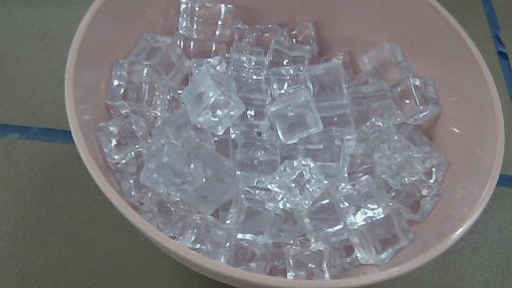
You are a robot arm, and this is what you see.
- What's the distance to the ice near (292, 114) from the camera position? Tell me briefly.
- 9.6in or so.
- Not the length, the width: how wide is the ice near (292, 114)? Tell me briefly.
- roughly 1.0in
